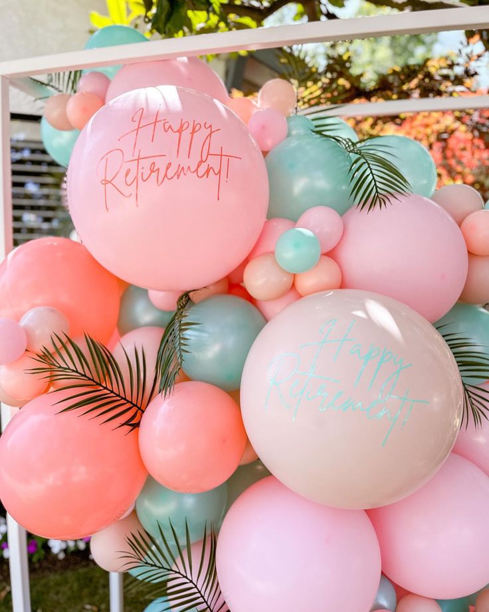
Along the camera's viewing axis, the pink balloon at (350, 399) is 1.5 metres out.
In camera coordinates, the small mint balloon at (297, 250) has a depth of 1.6 metres.
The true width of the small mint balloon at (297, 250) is 0.1 metres.
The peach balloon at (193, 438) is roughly 0.2 metres across.
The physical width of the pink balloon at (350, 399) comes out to 0.4 metres.
